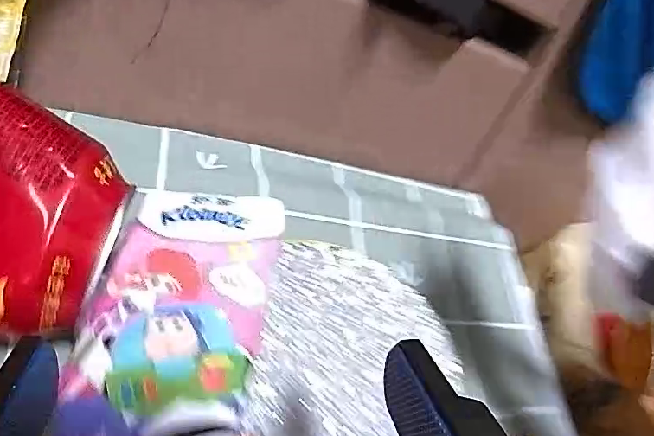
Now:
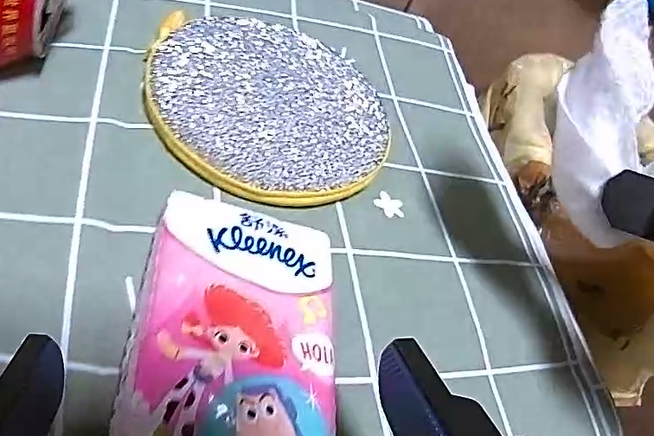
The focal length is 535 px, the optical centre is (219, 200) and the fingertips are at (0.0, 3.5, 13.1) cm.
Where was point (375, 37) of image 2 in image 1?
[440, 243]
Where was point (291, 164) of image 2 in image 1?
out of view
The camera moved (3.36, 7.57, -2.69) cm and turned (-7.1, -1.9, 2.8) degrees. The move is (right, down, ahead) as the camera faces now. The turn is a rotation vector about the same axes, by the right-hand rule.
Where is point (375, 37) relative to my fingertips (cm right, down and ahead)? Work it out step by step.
Same point in image 1: (440, 243)
Lens distortion: too large to triangulate
Estimated depth ≈ 28.8 cm
Right of the camera ≈ 9.0 cm
Down from the camera ≈ -9.4 cm
Offset = (right, down, depth) − fingertips = (9.0, -9.4, 28.8) − (0.0, 3.5, 13.1) = (9.0, -12.9, 15.7) cm
Would the fingertips close on that exact spot? no
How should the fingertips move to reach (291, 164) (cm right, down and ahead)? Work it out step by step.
Same point in image 1: out of view, so can't triangulate
Estimated depth ≈ 19.8 cm
Right of the camera = (x − centre x) × depth / focal length = (291 − 219) × 19.8 / 535 = 2.7 cm
Down from the camera = (y − centre y) × depth / focal length = (164 − 200) × 19.8 / 535 = -1.3 cm
Offset = (right, down, depth) − fingertips = (2.7, -1.3, 19.8) − (0.0, 3.5, 13.1) = (2.7, -4.8, 6.7) cm
Would the fingertips close on that exact spot? no
